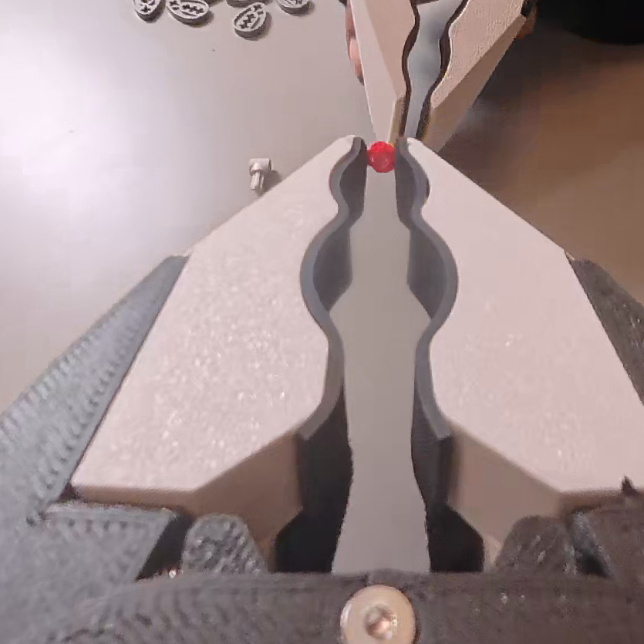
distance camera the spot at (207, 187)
256 mm.
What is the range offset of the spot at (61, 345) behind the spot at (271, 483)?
157 mm.
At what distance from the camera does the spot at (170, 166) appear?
262 mm.
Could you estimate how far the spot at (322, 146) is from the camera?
261 mm.
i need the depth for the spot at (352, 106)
270 mm.
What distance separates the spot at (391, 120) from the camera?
200 mm.
